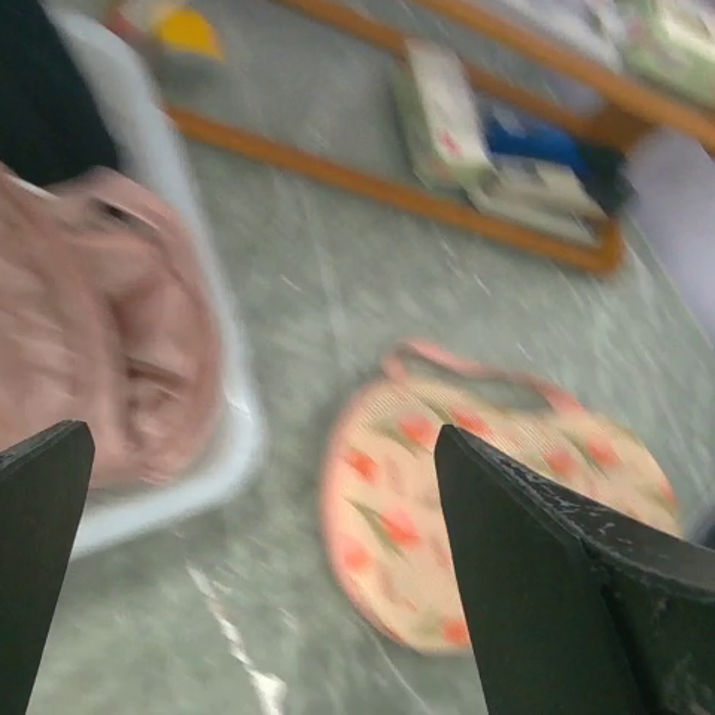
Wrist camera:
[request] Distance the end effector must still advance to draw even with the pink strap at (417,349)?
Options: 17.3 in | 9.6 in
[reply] 9.6 in
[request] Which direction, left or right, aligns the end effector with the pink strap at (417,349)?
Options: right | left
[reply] right
